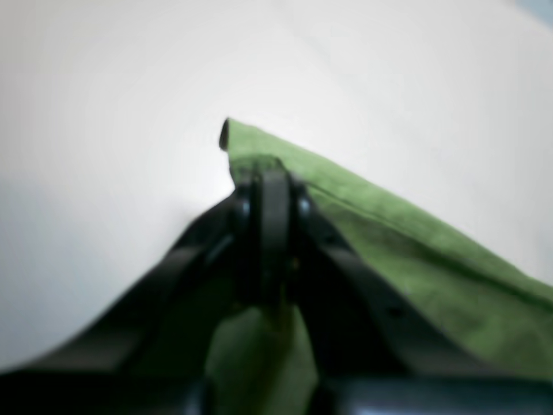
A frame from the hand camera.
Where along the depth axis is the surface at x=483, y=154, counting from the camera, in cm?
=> 27.3 cm.
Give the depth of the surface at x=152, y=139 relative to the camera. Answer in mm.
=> 218 mm.
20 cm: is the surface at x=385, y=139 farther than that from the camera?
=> Yes.
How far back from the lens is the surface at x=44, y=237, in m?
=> 0.184 m.
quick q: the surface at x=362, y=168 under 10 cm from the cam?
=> No.
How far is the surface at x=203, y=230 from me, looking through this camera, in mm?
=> 90 mm.
